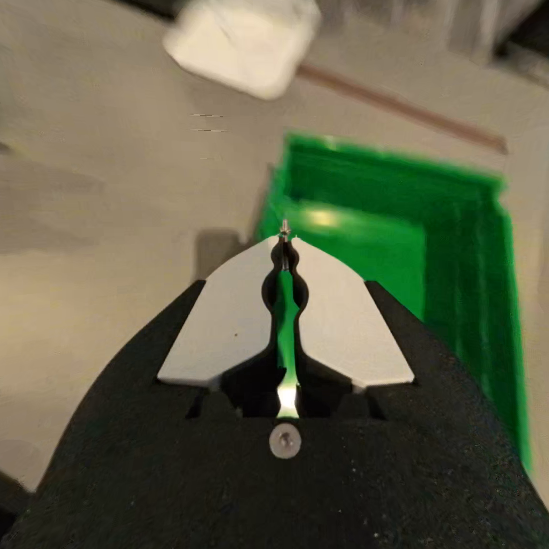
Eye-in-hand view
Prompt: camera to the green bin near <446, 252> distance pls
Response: Roughly 0.284 metres.

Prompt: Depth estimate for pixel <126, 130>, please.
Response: Roughly 0.335 metres.

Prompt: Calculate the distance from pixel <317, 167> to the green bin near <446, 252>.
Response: Roughly 0.173 metres.

